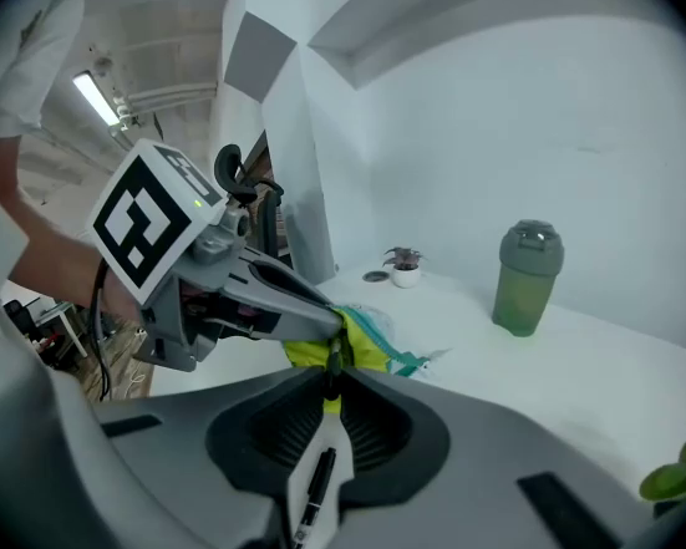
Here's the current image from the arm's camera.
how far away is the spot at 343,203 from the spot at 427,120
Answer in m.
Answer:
0.329 m
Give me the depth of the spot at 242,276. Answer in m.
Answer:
0.117 m
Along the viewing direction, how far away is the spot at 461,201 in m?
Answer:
0.397 m
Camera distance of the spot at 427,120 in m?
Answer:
0.371 m
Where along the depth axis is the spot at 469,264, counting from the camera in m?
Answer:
0.432 m
